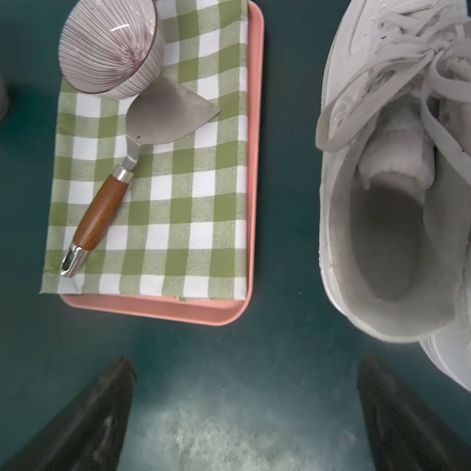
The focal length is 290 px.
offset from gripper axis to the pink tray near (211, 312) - Left by 24 mm and down by 108 mm.
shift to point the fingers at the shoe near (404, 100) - Right by 95 mm and up by 68 mm.
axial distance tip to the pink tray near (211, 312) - 136 mm.
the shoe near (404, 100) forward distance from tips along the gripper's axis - 113 mm.
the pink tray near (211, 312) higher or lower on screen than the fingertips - Higher.
